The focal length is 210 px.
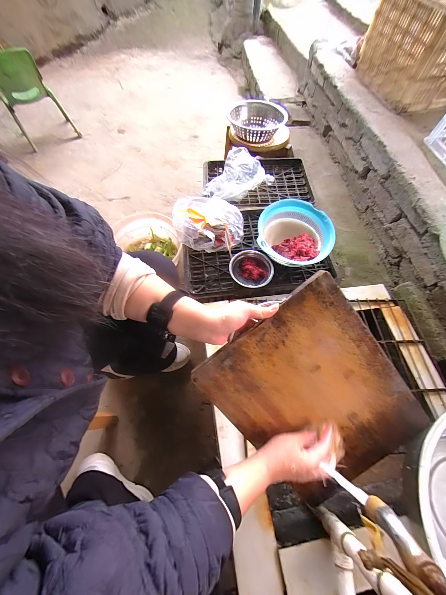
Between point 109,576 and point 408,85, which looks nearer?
point 109,576

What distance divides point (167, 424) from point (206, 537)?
0.504 m

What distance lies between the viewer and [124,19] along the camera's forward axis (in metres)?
1.561

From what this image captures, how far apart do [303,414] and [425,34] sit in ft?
4.392

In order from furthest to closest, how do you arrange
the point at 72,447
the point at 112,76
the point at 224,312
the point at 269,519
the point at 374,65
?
1. the point at 112,76
2. the point at 374,65
3. the point at 269,519
4. the point at 224,312
5. the point at 72,447

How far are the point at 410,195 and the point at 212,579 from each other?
95.4 centimetres

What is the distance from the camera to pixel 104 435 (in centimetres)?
65.3

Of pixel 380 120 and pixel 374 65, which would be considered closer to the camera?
pixel 380 120

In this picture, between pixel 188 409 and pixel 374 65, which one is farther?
pixel 374 65

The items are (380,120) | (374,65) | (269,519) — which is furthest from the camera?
(374,65)

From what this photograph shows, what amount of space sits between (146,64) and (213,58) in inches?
18.55

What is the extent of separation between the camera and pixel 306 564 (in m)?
0.371

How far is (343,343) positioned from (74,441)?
0.414 meters

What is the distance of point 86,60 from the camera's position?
5.344 feet

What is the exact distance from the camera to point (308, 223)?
0.679 meters

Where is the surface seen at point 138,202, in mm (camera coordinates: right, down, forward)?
(-446, -502, 1098)

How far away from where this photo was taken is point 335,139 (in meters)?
0.975

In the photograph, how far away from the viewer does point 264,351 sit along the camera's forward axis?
37.1 cm

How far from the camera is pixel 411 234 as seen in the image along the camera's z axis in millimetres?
657

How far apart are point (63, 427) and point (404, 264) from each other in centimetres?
94.1

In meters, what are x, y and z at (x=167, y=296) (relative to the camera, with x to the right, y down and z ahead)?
(-0.090, -0.002, 0.333)

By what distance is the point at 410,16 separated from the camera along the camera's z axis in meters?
0.738

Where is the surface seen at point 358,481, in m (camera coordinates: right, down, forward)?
(0.354, 0.480, 0.542)
